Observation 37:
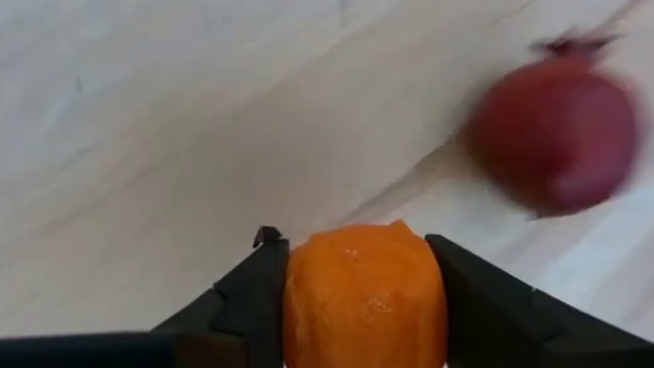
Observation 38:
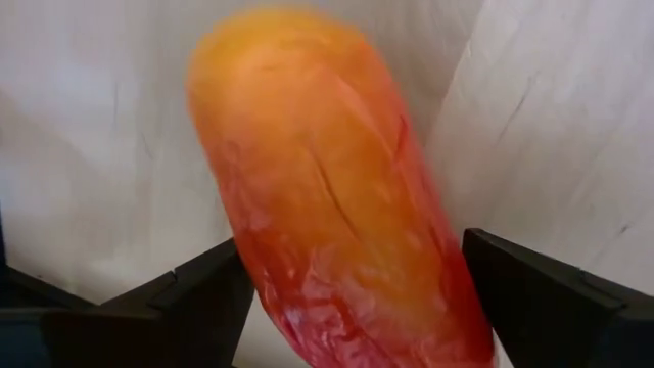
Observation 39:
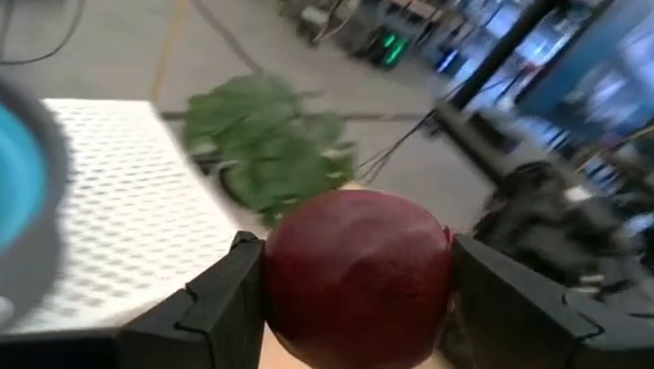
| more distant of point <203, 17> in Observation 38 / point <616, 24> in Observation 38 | point <203, 17> in Observation 38 |
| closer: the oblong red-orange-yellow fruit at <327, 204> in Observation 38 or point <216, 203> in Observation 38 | the oblong red-orange-yellow fruit at <327, 204> in Observation 38 |
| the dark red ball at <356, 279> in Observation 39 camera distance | 90 millimeters |
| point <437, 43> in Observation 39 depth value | 5283 millimeters |
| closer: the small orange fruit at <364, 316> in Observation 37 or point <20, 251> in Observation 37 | the small orange fruit at <364, 316> in Observation 37 |
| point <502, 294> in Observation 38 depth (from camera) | 85 millimeters |
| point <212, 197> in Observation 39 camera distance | 384 millimeters |
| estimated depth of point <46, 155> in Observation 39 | 223 millimeters |
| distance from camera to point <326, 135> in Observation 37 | 136 millimeters |
